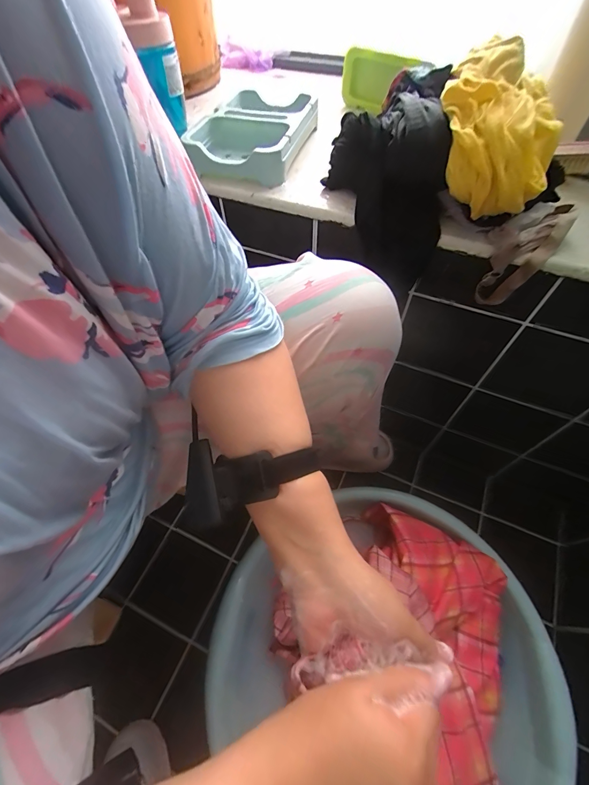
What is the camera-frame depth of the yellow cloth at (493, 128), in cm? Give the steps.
Edge pixels: (497, 36), (507, 213)
Actual size parallel to the image plane ≈ 18.2 cm
Apparent size = √((507 − 497)² + (213 − 36)²) = 177 px
Focal length ≈ 330 px
Depth = focal length × actual size ÷ apparent size = 330 × 18.2 ÷ 177 = 33.9 cm
